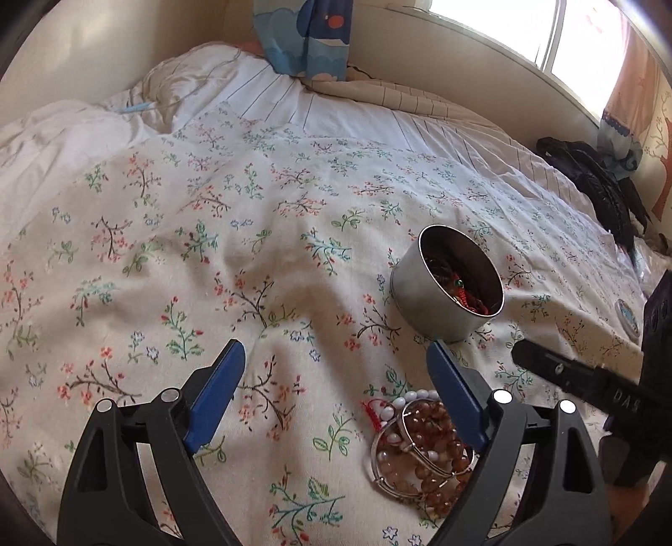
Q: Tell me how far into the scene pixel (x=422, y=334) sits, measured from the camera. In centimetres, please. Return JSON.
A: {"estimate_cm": 20.6}
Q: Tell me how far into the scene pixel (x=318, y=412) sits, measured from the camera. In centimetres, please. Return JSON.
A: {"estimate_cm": 13.3}
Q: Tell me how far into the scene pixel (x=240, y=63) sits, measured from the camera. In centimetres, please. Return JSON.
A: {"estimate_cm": 48.3}
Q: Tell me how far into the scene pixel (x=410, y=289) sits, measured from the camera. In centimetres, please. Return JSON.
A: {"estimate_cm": 20.2}
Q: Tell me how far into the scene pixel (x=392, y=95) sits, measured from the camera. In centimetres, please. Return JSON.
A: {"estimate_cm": 67.1}
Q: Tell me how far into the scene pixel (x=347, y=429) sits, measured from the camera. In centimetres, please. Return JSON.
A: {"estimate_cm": 13.9}
